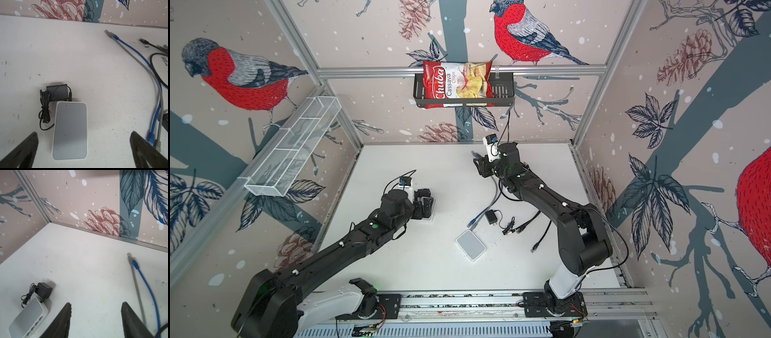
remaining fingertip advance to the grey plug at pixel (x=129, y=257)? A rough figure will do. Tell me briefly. Approximately 0.25 m.
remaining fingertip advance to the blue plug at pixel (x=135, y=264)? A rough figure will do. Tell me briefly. Approximately 0.22 m.
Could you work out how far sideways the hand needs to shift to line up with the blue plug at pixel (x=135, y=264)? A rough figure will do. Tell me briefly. Close to 0.14 m right.
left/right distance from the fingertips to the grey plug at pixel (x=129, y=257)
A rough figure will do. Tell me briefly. Something like 0.13 m right.
